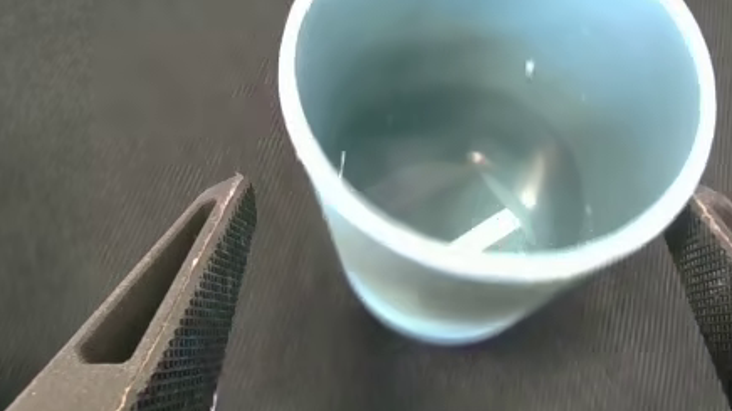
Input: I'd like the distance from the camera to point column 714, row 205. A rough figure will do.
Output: around 10 centimeters
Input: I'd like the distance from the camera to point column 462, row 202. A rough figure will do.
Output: around 17 centimeters
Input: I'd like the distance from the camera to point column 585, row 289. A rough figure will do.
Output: around 17 centimeters
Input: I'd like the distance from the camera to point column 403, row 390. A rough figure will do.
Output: around 16 centimeters
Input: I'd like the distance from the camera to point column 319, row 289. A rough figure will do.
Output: around 17 centimeters
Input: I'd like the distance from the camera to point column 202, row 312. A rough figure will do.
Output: around 9 centimeters
